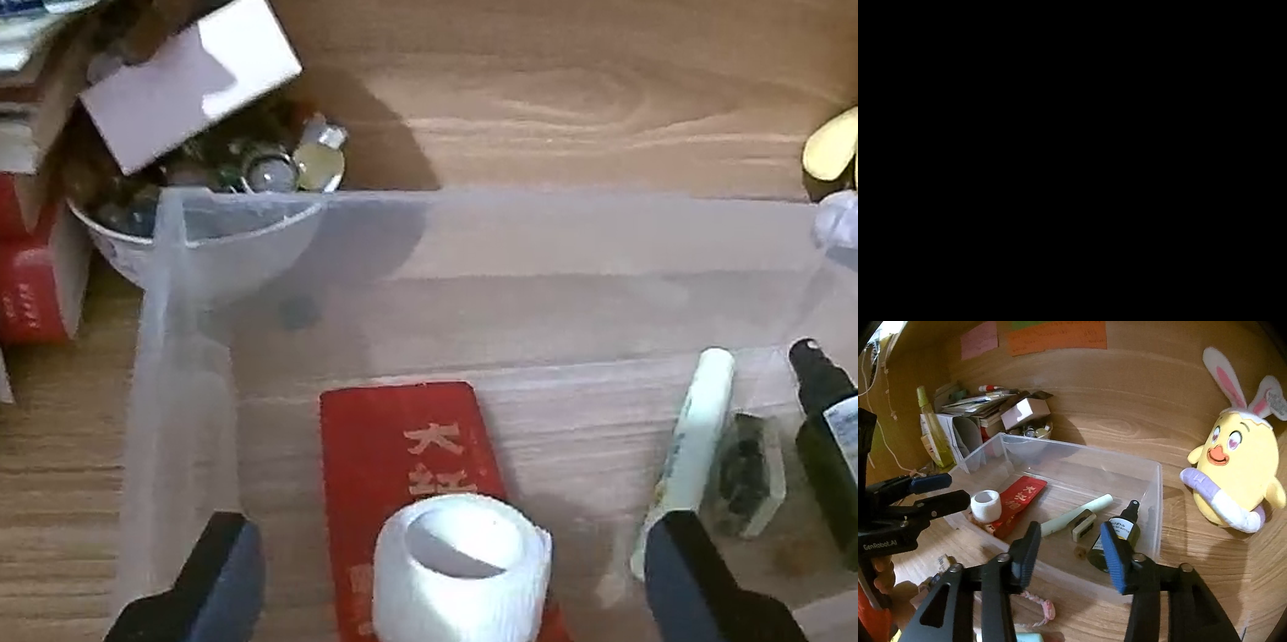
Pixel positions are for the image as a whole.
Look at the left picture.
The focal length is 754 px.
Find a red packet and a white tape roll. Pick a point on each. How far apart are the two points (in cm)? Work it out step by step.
Red packet: at (415, 455), depth: about 23.6 cm
White tape roll: at (460, 586), depth: about 14.8 cm
Gap across the image: about 1.9 cm
Depth gap = 23.6 - 14.8 = 8.8 cm
Total distance = sqrt(gap across the image^2 + depth gap^2) = sqrt(1.9^2 + 8.8^2) = 9.0 cm
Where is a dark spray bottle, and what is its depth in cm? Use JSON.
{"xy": [850, 452], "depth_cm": 22.5}
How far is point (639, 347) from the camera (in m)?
0.30
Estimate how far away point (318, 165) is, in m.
0.28
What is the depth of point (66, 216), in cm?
24.3
